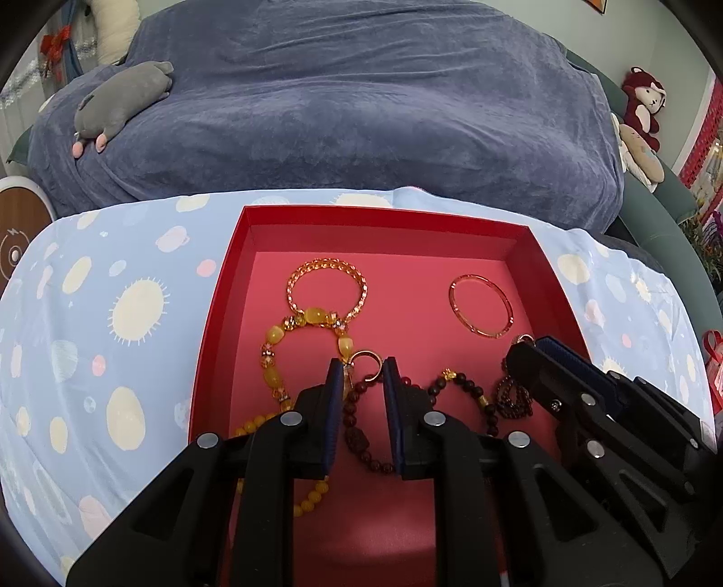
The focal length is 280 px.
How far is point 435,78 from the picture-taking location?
2.343 ft

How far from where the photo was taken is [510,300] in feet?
0.73

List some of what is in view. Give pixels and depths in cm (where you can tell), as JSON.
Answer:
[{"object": "dark bead bracelet", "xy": [470, 388]}, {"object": "orange bangle", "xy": [481, 305]}, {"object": "yellow bead bracelet", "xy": [270, 361]}, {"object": "blue patterned cloth", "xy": [91, 316]}, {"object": "dark red bead strand", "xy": [361, 433]}, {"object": "red box", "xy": [225, 289], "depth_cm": 15.4}]

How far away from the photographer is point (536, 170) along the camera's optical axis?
65.1cm

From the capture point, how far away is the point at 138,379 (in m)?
0.15

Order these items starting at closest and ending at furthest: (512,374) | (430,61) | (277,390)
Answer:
(512,374)
(277,390)
(430,61)

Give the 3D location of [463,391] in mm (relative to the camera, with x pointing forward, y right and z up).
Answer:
(174, 69, -67)

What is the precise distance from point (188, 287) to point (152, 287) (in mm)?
40

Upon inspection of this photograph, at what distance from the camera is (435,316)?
0.21 m

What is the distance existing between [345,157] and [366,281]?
509mm

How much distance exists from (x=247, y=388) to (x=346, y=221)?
13.7cm

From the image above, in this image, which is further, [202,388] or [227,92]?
[227,92]

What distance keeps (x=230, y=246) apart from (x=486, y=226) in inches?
7.76

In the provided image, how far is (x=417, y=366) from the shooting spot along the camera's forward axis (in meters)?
0.18

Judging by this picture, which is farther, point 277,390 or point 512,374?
point 277,390

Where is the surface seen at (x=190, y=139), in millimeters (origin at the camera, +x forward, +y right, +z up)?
(525, -434, 391)

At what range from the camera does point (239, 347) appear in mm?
174

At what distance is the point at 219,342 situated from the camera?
0.14 metres
